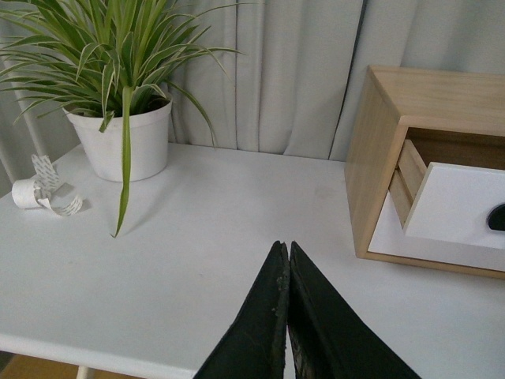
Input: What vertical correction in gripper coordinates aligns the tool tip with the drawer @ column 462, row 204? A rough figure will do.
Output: 8 cm down
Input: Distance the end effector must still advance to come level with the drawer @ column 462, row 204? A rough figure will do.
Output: 15 cm
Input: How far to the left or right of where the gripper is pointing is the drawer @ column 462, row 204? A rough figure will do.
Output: 17 cm to the right
